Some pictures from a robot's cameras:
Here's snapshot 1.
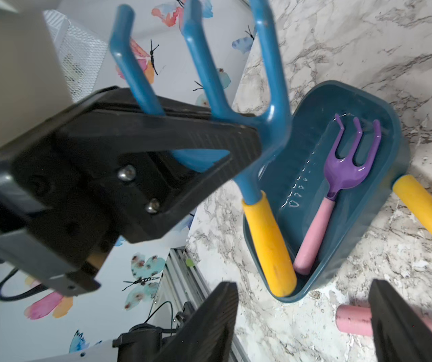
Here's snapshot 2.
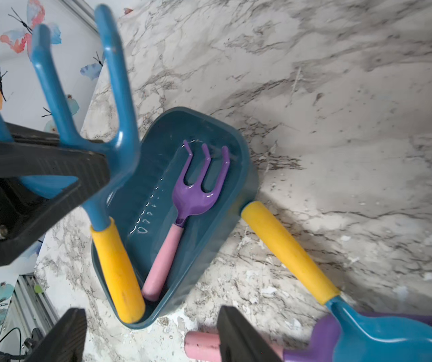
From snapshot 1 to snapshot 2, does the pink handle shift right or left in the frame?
left
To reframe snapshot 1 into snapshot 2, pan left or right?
right
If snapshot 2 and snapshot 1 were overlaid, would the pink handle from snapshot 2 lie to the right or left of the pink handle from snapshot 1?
left
